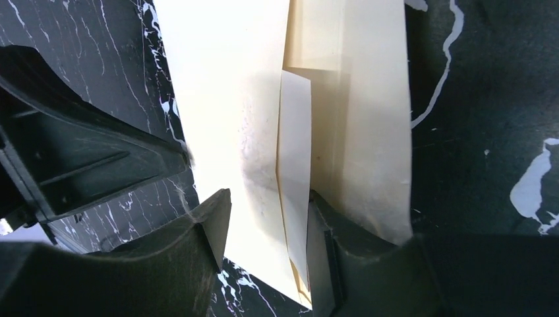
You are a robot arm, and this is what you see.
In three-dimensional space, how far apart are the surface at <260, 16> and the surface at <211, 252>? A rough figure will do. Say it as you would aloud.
Ten centimetres

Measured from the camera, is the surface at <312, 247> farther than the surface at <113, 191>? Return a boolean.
False

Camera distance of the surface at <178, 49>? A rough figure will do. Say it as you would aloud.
Sixteen centimetres

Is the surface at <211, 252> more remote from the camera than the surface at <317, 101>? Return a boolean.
False

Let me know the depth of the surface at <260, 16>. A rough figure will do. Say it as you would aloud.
Twelve centimetres

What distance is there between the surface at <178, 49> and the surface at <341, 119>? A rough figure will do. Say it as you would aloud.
Ten centimetres

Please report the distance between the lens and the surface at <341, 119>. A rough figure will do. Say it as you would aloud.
Twelve centimetres

